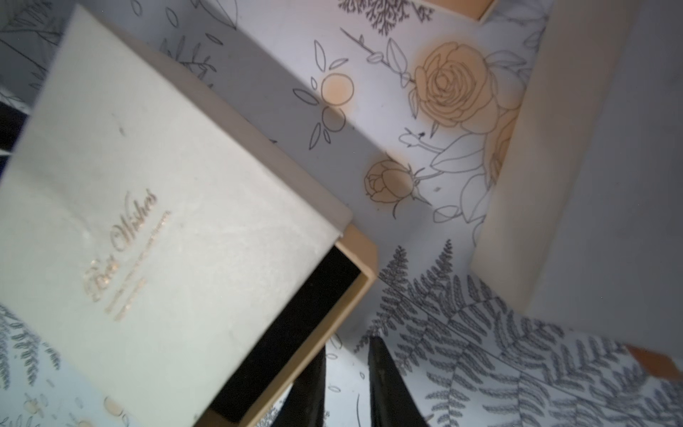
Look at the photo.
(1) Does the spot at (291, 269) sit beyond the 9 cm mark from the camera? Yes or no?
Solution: No.
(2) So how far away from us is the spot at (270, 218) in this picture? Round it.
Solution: 7 cm.
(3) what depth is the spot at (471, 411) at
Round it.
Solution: 11 cm.
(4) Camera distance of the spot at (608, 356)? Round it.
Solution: 10 cm.
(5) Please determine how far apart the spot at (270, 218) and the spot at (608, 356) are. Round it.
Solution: 14 cm.
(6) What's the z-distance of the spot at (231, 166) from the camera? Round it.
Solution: 7 cm.
